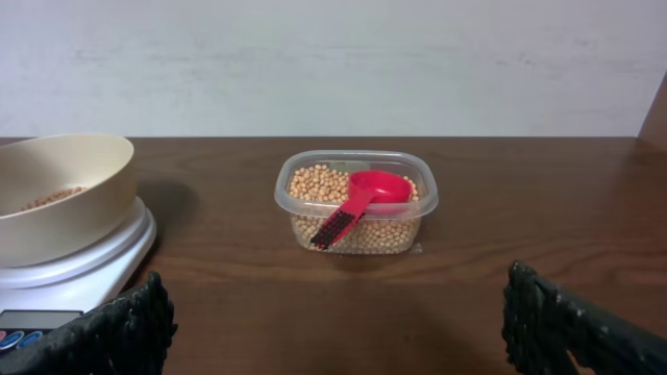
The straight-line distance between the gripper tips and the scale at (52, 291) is 311 mm.
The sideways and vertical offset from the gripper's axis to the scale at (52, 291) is 239 mm to the left and 130 mm down.
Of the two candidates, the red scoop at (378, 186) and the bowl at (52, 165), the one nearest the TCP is the red scoop.
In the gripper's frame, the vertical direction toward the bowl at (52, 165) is down.
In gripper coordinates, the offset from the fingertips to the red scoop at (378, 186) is 48 mm to the right, 74 mm down and 242 mm forward.
